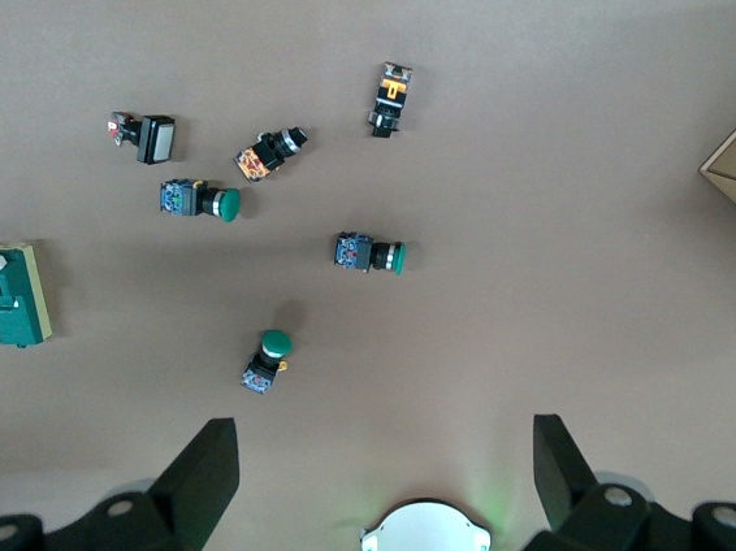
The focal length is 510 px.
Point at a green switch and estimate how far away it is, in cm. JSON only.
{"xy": [22, 299], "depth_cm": 58.0}
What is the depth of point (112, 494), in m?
0.717
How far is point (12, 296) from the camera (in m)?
0.571
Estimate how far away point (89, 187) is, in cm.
57.0
